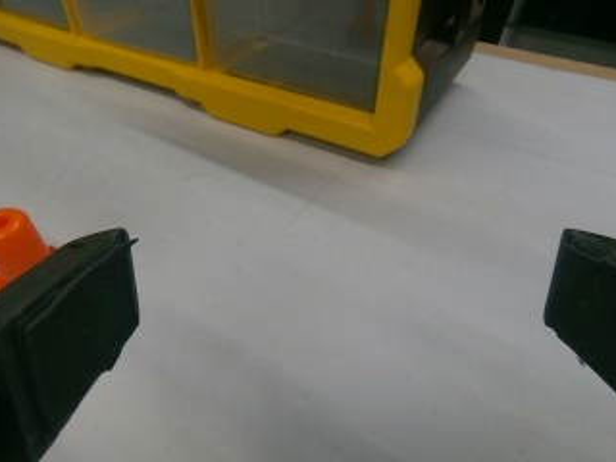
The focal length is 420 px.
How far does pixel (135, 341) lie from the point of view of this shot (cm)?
14.9 cm
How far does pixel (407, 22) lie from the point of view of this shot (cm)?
17.9 cm
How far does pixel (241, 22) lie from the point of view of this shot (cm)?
22.4 cm
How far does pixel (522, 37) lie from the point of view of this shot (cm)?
109.2 cm
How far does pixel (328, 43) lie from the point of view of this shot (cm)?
20.6 cm
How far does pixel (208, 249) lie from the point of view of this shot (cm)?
18.4 cm
